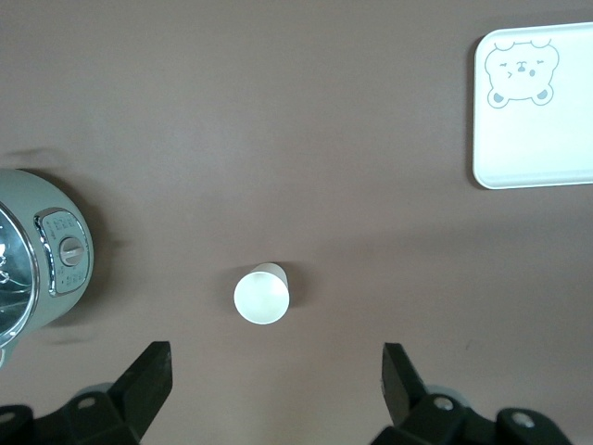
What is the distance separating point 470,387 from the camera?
60.1cm

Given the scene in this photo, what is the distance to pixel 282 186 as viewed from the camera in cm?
55.4

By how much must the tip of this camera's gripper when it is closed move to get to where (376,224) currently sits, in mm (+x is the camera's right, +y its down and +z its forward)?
(130, -65, 395)

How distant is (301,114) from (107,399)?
0.482m

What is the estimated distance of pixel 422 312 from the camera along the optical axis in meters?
0.581

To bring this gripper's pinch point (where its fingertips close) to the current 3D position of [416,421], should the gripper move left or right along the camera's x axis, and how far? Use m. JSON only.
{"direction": "right", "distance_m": 0.042}

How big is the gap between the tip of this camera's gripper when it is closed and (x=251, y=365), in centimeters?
48.1

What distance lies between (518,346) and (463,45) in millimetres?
478

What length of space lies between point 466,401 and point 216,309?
0.451 m

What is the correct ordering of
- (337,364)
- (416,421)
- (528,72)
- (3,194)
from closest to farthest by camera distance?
(416,421) → (3,194) → (528,72) → (337,364)

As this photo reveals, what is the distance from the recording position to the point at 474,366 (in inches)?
23.38

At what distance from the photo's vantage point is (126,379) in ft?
0.389

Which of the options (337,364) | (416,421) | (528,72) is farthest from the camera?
(337,364)

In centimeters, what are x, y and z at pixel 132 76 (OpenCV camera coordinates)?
(-25.0, -22.4, 53.2)

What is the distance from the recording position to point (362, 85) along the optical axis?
52.4 cm

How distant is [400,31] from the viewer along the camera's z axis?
510 mm

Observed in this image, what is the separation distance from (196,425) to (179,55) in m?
0.615

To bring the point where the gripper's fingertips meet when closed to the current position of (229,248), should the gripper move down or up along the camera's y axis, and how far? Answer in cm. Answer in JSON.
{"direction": "up", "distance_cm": 2.7}

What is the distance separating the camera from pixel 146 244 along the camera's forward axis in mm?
577

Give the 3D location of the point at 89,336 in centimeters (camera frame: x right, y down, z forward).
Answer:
(-35.9, 18.7, 60.8)

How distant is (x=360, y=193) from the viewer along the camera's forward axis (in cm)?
55.1

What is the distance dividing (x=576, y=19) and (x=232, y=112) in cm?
50.2

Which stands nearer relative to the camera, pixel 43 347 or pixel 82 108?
pixel 82 108

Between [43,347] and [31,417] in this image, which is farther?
[43,347]

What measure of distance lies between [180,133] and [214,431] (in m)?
0.514

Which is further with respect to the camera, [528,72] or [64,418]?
[528,72]

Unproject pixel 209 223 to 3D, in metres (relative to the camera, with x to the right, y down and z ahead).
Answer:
(-0.141, -0.004, 0.568)
